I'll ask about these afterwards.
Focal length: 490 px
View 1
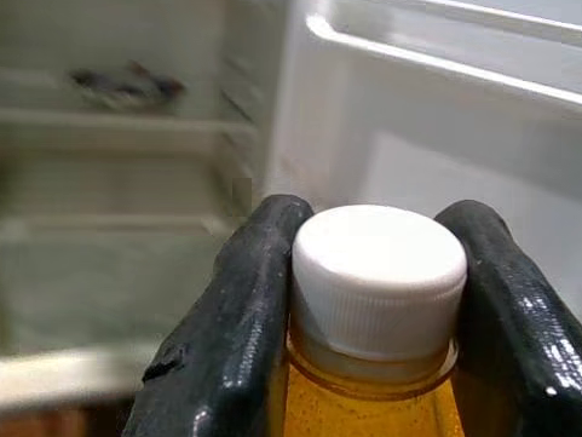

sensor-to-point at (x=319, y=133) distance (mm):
563
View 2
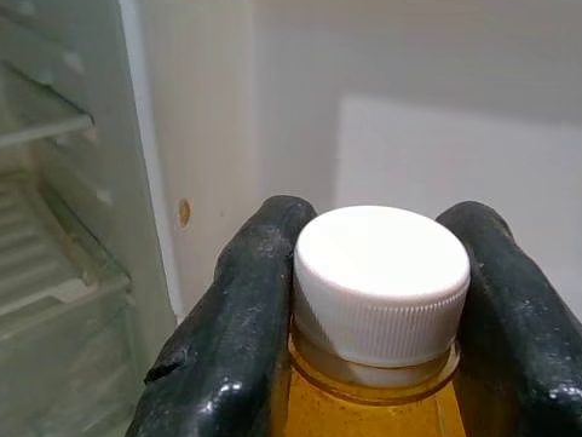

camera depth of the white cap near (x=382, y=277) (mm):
69
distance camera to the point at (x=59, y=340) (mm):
533
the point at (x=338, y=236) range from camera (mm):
79
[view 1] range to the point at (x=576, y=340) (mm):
59
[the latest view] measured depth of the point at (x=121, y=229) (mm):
508
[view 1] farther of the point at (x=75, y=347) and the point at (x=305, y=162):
point at (x=75, y=347)
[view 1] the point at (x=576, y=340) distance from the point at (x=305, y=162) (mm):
516
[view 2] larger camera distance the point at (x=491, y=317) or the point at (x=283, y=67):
point at (x=283, y=67)
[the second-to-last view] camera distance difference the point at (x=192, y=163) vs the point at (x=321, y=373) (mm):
892
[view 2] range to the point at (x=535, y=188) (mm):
270
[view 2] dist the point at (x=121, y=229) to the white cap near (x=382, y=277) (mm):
476
